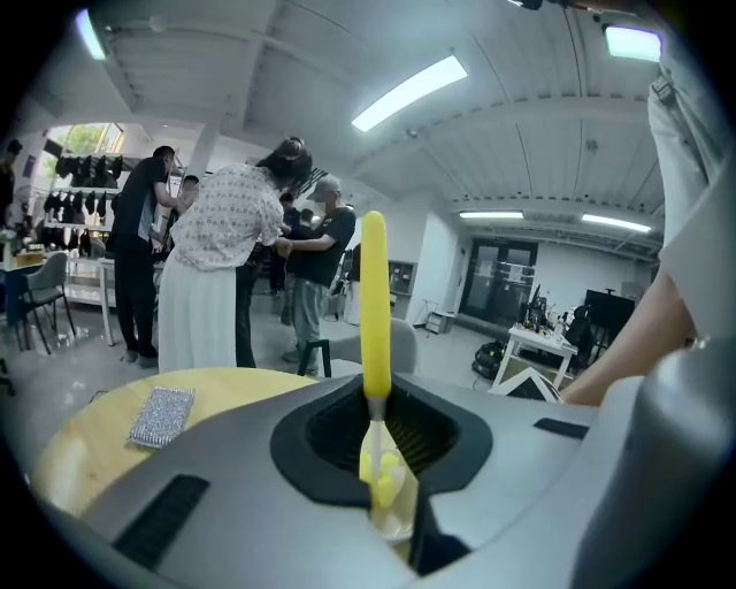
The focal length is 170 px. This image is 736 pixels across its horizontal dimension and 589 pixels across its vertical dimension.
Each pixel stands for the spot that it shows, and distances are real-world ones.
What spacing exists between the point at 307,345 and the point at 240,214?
61.7 cm

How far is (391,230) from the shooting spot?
12.409ft

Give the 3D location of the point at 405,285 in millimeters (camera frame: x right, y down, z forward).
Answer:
(674, -97, 3291)

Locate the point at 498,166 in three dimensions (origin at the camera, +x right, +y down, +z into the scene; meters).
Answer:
(1.872, -1.825, 1.861)

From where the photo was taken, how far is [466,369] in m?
2.064

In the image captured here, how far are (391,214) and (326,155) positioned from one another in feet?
6.217

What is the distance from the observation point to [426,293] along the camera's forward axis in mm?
3575

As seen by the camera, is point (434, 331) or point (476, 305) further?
point (476, 305)

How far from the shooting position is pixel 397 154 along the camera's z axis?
2.054 m

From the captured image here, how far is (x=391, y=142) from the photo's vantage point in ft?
6.706

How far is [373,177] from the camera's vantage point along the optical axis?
3.169 metres

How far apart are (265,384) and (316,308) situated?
38.96 inches

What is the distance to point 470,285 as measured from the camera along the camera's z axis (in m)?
4.865

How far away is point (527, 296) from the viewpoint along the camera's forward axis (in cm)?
366.7

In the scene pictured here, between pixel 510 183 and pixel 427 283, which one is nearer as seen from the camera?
pixel 510 183

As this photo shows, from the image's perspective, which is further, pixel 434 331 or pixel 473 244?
pixel 473 244

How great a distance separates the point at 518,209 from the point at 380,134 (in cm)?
251.4
